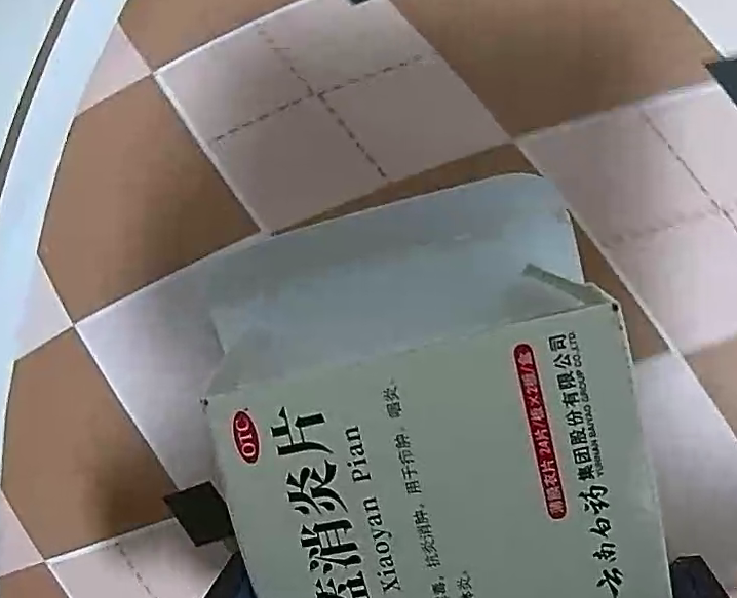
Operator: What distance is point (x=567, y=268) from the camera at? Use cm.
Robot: 12.9 centimeters
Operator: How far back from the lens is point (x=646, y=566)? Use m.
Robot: 0.087 meters
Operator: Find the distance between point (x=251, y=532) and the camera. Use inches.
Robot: 3.9 inches
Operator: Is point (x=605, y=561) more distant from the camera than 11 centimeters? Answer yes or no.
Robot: No
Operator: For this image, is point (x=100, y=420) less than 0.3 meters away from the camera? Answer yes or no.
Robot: Yes
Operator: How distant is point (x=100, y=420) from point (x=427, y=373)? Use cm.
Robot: 10.0 centimeters
